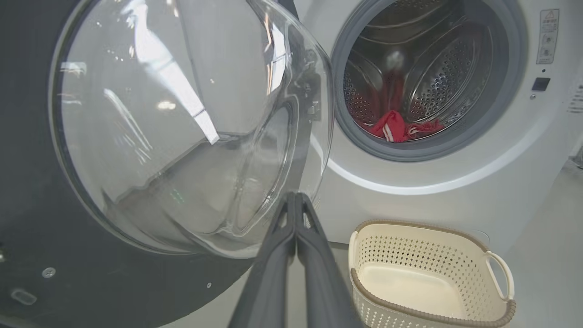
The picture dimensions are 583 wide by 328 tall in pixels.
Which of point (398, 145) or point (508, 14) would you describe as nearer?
point (508, 14)

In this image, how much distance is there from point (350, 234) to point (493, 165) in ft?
1.073

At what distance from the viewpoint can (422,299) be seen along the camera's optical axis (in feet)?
1.567

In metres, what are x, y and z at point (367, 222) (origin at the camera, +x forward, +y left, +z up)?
(0.525, -0.179, -0.113)

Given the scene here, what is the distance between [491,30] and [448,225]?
15.24 inches

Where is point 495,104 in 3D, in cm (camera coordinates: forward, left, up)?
(35.8, -33.9, 11.7)

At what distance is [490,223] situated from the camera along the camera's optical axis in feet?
1.541

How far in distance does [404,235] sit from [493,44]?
40.1cm

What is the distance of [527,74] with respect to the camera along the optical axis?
32.8 centimetres

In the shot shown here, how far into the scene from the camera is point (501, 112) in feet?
1.180

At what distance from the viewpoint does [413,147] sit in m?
0.433

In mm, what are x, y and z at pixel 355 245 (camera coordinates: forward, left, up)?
(527, -149, -170)

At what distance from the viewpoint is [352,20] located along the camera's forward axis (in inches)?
13.48

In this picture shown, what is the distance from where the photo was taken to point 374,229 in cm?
52.8

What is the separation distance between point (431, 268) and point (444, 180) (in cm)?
22.7

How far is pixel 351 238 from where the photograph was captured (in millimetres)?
526

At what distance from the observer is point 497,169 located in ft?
1.304

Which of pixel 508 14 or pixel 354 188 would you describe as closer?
pixel 508 14

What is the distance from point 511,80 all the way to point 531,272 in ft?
1.935

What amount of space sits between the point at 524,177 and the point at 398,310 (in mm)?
337

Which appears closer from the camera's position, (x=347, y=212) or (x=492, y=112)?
(x=492, y=112)
